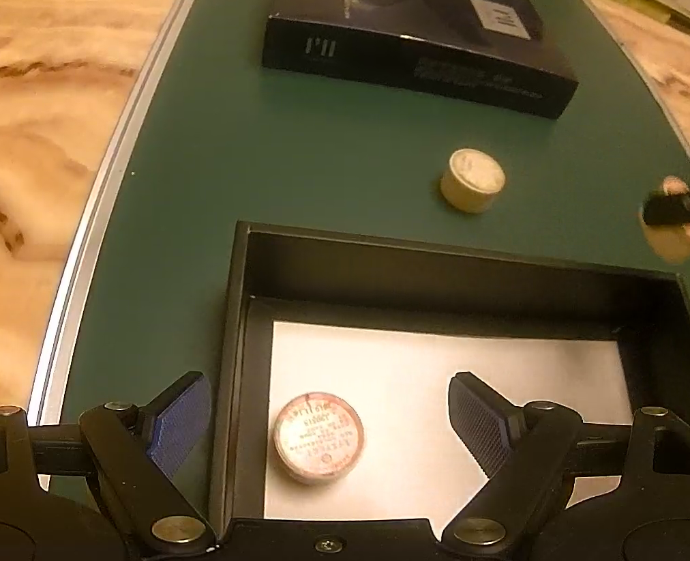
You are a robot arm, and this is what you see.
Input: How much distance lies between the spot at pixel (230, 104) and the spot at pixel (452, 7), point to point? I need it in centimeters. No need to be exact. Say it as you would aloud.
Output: twenty-three centimetres
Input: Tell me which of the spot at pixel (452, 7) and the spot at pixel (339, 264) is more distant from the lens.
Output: the spot at pixel (452, 7)
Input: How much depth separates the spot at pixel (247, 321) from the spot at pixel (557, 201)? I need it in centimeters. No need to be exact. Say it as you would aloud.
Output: eleven centimetres
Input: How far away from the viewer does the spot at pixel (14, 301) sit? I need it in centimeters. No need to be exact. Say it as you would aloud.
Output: twenty-five centimetres
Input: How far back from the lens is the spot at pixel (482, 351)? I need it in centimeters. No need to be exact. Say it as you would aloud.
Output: twenty-eight centimetres
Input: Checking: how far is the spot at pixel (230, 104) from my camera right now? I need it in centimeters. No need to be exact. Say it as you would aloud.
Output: thirty-five centimetres
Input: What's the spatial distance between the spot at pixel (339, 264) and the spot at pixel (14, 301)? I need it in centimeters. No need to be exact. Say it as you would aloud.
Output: nineteen centimetres
